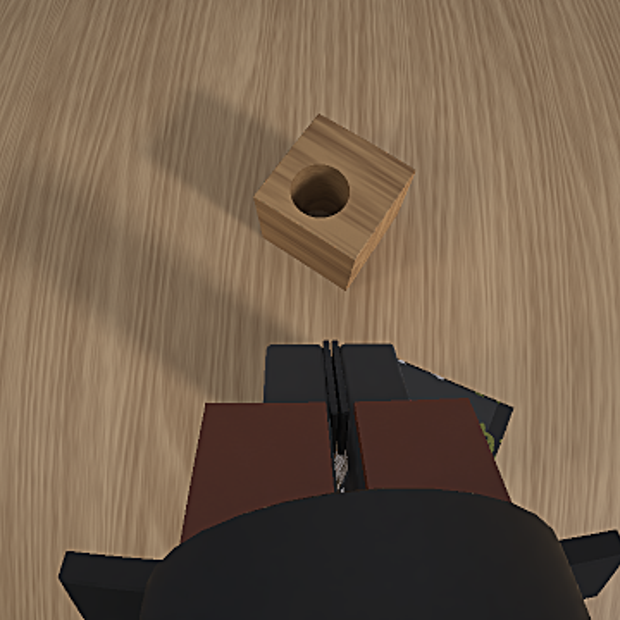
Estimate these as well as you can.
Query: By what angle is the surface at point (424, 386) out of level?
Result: ~0 degrees
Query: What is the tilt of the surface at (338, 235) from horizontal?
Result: ~1 degree
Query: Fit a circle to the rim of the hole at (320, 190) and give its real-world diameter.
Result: ~3.2 cm
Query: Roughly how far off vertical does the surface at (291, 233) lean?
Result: ~0 degrees
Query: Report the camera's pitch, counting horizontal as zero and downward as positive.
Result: ~78 degrees
